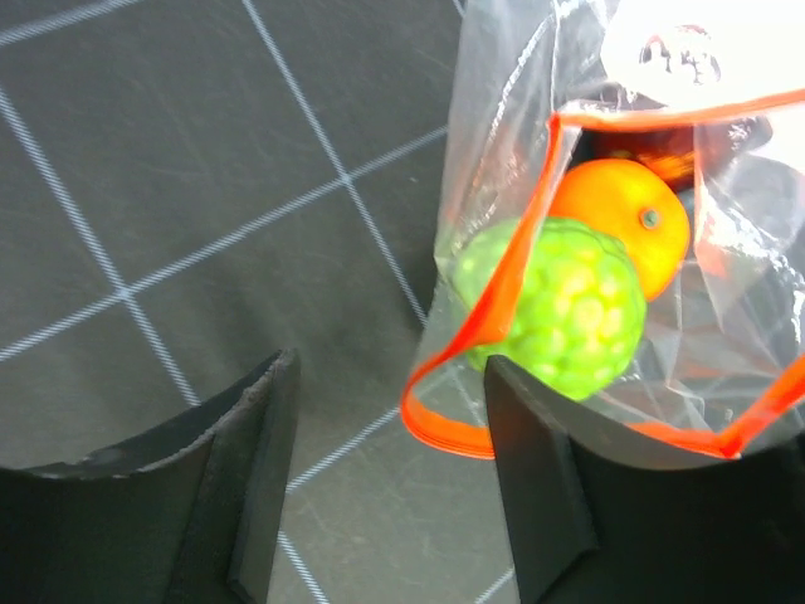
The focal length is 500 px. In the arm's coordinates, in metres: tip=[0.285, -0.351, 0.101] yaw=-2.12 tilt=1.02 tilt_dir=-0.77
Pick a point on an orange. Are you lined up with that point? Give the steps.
Orange: pixel (628, 220)
Spot straight below the gripper: (332, 362)
Error right in the picture ≈ 0.120 m
Error up in the picture ≈ 0.061 m
Picture right, in the arm's axes = (cos(yaw), sin(yaw)) = (cos(-2.12), sin(-2.12)) = (-0.522, -0.853)
Picture up, in the arm's axes = (-sin(yaw), cos(yaw)) = (0.853, -0.522)
Move = error right × picture right + error up × picture up = 0.120 × (-0.522, -0.853) + 0.061 × (0.853, -0.522) = (-0.011, -0.134) m
Goal = tip + move = (0.285, -0.351) + (-0.011, -0.134) = (0.274, -0.485) m
Distance to move = √((-0.011)² + (-0.134)²) = 0.134 m
Lined up (within 0.02 m)? 0.134 ≥ 0.02, so no
